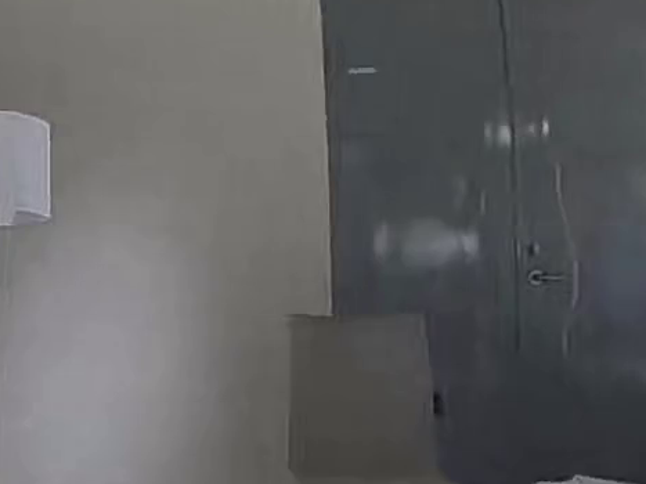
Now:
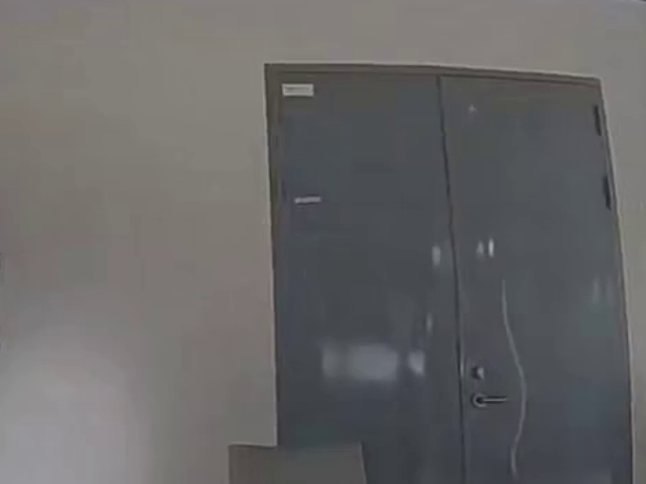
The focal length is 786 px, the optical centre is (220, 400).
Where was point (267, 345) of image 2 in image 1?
[322, 217]
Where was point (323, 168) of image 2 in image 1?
[377, 38]
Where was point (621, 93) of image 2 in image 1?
out of view
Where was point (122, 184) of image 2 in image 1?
[171, 55]
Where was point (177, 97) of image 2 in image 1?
out of view
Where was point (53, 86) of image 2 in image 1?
out of view
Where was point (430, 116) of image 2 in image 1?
out of view
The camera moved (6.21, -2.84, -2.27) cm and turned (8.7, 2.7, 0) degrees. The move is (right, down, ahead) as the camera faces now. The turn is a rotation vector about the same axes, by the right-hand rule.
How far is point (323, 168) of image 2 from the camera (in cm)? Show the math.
In image 1: (377, 38)
Lens distortion: too large to triangulate
Estimated depth ~ 298.1 cm
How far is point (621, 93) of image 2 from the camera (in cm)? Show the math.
In image 1: out of view, so can't triangulate
Estimated depth ~ 300.1 cm
